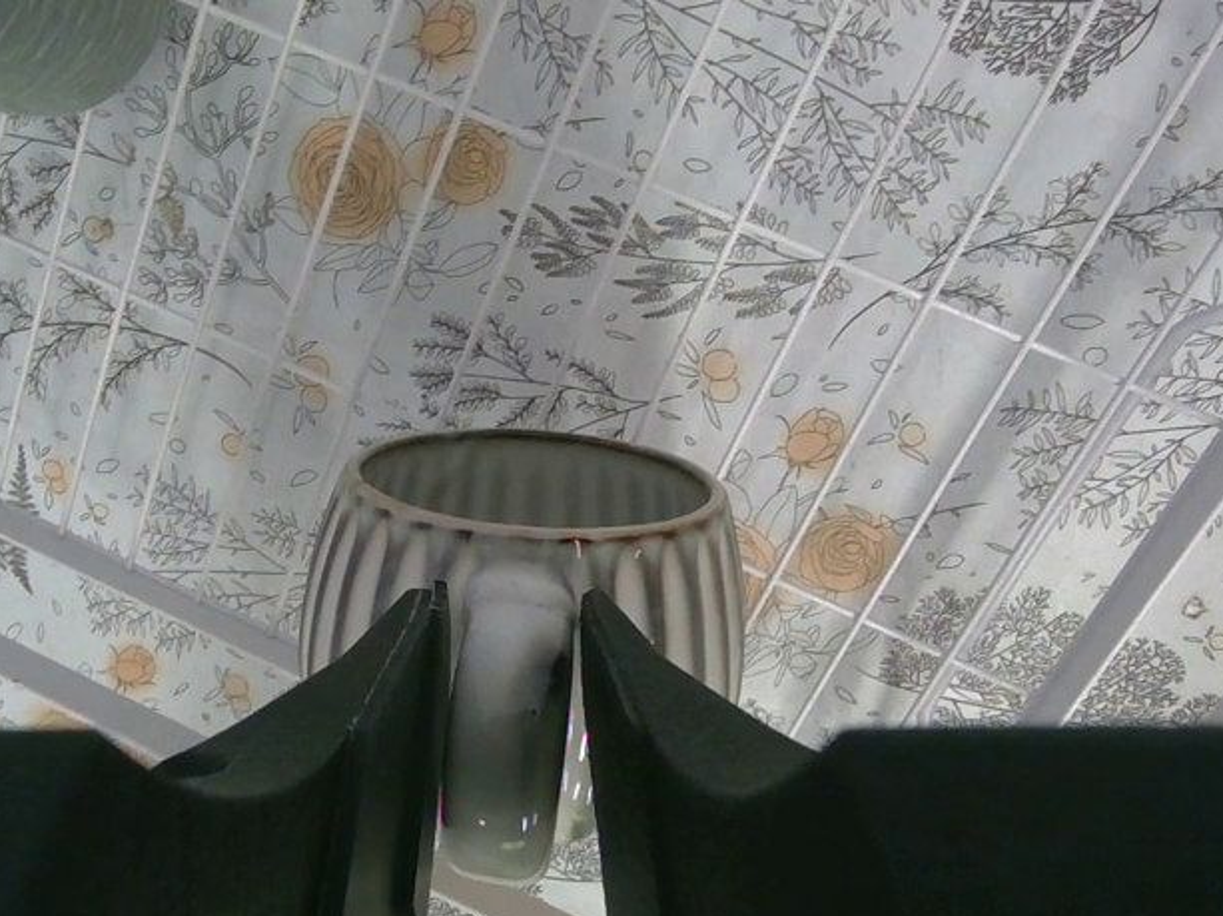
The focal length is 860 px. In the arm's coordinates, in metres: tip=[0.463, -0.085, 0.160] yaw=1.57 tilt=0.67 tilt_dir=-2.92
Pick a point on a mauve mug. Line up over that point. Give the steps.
Mauve mug: pixel (451, 527)
Where the gripper would land: (510, 596)
Error right in the picture ≈ -0.012 m
Error up in the picture ≈ 0.010 m
Picture right, in the arm's axes = (cos(yaw), sin(yaw)) = (cos(1.57), sin(1.57)) = (0.001, 1.000)
Picture up, in the arm's axes = (-sin(yaw), cos(yaw)) = (-1.000, 0.001)
Move = error right * picture right + error up * picture up = -0.012 * (0.001, 1.000) + 0.010 * (-1.000, 0.001) = (-0.010, -0.012) m
Target = tip + move = (0.463, -0.085) + (-0.010, -0.012) = (0.453, -0.097) m
Distance to move = sqrt((-0.010)^2 + (-0.012)^2) = 0.016 m
Lined up already (within 0.02 m)? 0.016 < 0.02, so yes
